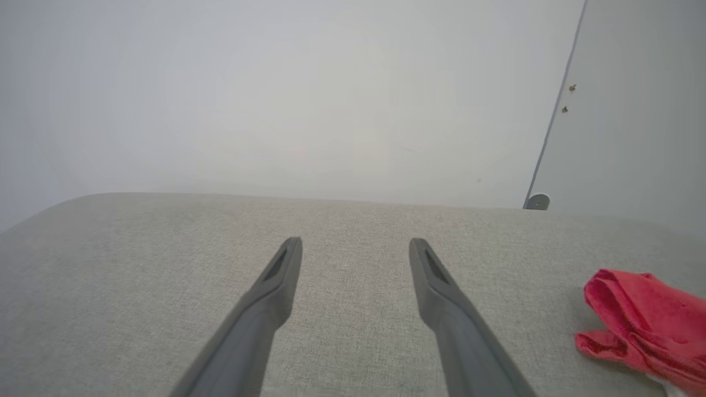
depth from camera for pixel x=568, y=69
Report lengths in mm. 421mm
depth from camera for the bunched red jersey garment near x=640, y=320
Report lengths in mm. 172mm
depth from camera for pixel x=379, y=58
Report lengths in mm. 466mm
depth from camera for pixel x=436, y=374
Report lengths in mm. 190mm
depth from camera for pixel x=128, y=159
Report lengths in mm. 678mm
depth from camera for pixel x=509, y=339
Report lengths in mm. 208mm
